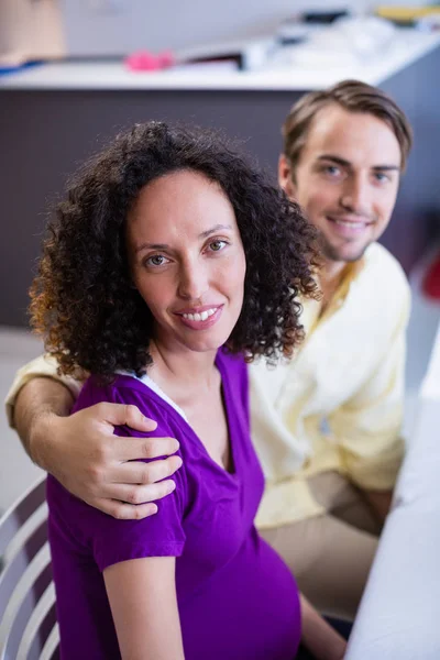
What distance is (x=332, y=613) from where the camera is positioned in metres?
1.26

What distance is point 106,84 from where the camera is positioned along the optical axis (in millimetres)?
2424

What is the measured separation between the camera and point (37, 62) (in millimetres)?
2834

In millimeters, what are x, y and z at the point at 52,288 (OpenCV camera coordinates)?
(-184, -45, 914)

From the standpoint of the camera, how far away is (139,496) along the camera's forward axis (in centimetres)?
79

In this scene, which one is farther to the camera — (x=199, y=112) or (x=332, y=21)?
(x=332, y=21)

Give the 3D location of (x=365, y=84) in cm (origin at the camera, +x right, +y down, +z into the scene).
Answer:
(23, -38, 129)

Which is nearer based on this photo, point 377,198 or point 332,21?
point 377,198

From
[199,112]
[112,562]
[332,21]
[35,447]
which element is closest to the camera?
[112,562]

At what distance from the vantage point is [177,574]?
2.98 ft

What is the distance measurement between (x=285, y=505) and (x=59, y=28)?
3062 mm

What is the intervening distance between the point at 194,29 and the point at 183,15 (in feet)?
0.24

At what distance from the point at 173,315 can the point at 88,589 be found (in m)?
0.31

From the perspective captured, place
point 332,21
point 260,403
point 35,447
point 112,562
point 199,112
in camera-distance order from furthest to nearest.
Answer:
point 332,21
point 199,112
point 260,403
point 35,447
point 112,562

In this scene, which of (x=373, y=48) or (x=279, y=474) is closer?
(x=279, y=474)

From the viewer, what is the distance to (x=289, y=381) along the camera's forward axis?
4.32 ft

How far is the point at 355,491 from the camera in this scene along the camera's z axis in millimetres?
1431

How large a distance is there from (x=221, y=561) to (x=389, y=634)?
210 millimetres

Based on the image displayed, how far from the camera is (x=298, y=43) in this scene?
286cm

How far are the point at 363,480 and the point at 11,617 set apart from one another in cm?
65

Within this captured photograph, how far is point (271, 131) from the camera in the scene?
89.5 inches

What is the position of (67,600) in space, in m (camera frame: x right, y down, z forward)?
(-0.17, 0.30, 0.93)

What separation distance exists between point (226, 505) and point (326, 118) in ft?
2.19
